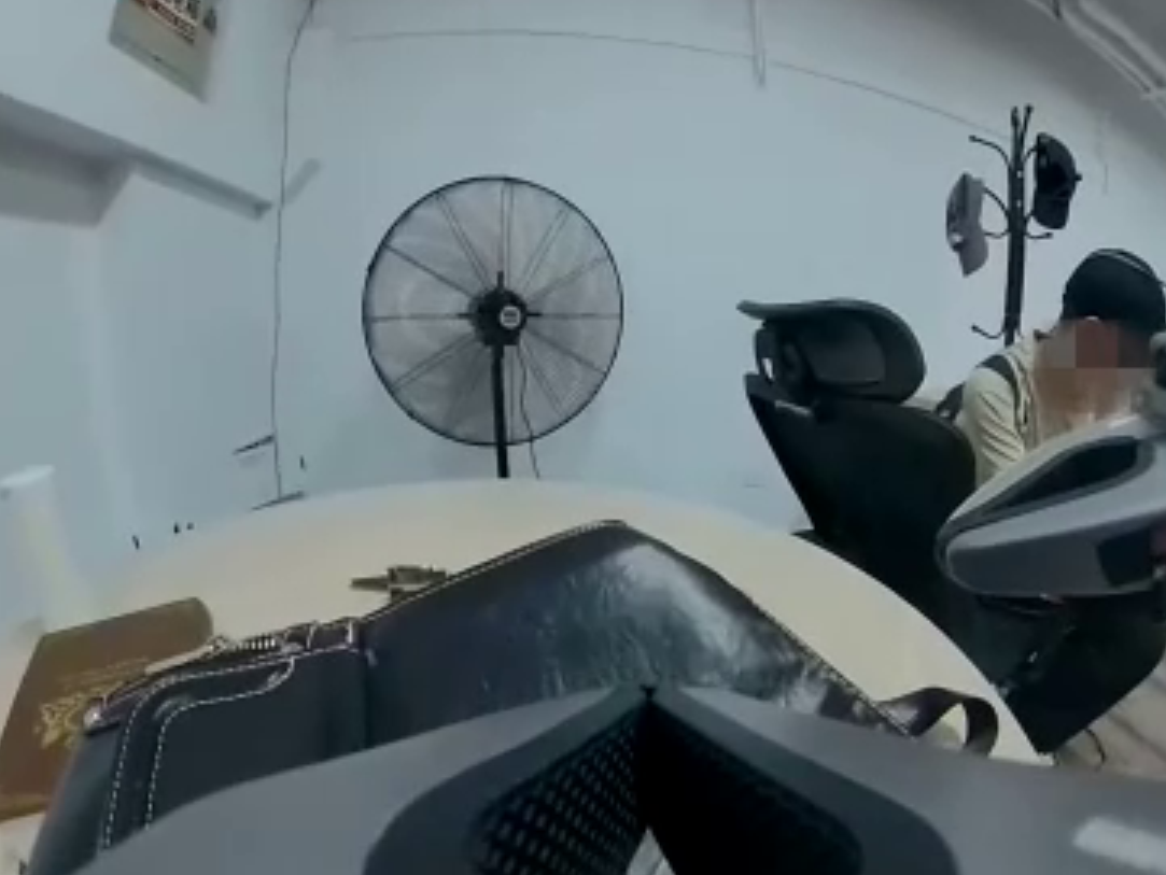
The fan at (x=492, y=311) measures 0.74 meters across.
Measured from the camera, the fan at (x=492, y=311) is 1.30 meters away.
